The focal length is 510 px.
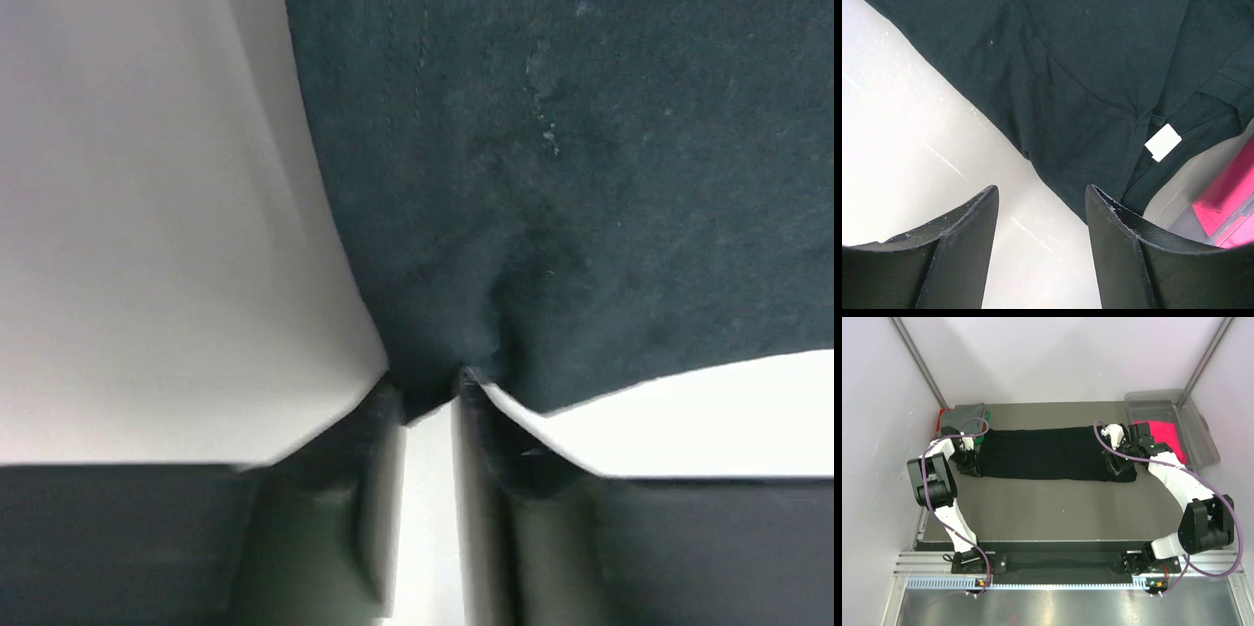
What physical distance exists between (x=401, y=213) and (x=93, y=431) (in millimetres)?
103

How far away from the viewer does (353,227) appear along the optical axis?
123mm

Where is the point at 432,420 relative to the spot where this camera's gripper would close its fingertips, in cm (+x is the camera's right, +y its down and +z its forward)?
(0.2, 1.5, 1.6)

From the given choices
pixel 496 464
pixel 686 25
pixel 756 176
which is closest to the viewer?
pixel 496 464

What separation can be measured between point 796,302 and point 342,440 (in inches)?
5.59

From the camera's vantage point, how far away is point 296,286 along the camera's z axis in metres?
0.127

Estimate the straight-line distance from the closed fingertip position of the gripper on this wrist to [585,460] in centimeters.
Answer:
8.6

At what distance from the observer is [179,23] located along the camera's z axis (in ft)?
0.300

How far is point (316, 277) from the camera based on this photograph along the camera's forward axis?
12.7cm

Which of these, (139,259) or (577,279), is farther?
(577,279)

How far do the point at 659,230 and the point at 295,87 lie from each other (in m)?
0.097

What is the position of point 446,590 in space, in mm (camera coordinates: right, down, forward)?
(11, 129, 236)

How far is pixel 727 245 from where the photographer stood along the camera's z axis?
0.453 feet

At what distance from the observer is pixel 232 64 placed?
0.097 m

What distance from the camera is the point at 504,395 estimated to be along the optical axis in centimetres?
15.9

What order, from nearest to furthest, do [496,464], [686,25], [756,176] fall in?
[496,464], [686,25], [756,176]

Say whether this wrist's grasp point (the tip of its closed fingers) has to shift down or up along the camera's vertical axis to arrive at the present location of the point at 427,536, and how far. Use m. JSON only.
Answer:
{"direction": "down", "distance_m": 0.071}

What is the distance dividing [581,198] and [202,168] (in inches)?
3.50

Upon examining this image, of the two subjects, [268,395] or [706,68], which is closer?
[706,68]

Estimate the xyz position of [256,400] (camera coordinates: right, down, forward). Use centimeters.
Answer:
(-4.8, 2.5, 14.5)

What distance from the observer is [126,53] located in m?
0.092

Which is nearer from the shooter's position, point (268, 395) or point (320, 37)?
point (320, 37)

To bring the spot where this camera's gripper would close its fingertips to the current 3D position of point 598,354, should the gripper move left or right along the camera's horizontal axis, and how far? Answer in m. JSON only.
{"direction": "right", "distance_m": 0.051}

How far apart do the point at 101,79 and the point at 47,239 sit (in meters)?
0.037

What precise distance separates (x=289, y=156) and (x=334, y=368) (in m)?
0.061

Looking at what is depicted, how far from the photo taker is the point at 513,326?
0.147m

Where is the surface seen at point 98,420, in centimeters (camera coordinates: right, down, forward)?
(-8.8, 2.9, 13.7)
